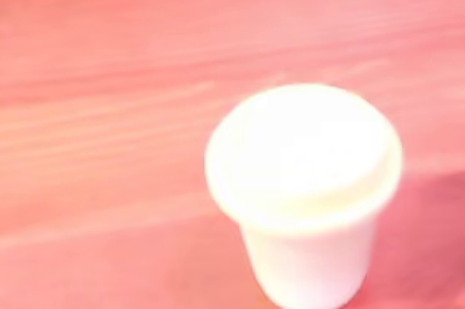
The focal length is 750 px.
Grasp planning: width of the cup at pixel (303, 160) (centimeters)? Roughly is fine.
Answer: 3 centimeters
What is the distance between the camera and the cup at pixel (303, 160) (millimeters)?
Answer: 137 millimeters
